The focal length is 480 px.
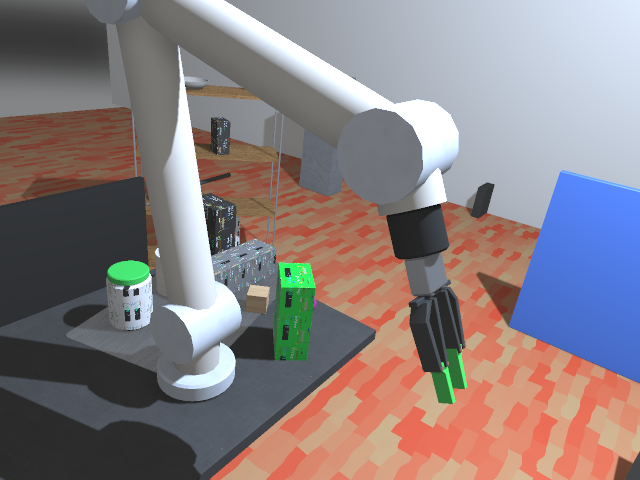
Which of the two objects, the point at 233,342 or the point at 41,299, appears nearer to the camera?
the point at 233,342

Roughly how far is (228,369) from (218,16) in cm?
56.4

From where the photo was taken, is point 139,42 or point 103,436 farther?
point 103,436

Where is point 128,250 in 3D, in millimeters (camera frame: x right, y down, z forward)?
(-596, 33, 1506)

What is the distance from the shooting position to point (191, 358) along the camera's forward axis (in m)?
0.769

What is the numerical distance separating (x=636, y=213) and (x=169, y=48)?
6.131ft

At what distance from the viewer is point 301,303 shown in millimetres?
887

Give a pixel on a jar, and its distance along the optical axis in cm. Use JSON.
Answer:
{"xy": [129, 295], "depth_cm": 92.9}

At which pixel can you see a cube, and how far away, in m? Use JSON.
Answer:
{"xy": [257, 299], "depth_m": 1.057}

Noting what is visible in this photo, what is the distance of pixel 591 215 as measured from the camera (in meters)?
1.961

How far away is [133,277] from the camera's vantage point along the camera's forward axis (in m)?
0.926

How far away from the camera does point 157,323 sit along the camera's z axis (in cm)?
79.3

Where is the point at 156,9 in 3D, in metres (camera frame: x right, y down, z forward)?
(-0.207, -0.292, 0.612)

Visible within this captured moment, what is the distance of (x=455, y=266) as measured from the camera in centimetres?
283.8

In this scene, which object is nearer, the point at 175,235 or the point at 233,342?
the point at 175,235

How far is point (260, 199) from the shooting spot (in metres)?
2.639

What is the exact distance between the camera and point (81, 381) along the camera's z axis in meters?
0.835

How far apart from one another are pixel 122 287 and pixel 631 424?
187.6cm

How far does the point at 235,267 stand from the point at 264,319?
0.465ft

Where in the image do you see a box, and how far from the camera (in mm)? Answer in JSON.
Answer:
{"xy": [293, 311], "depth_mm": 893}
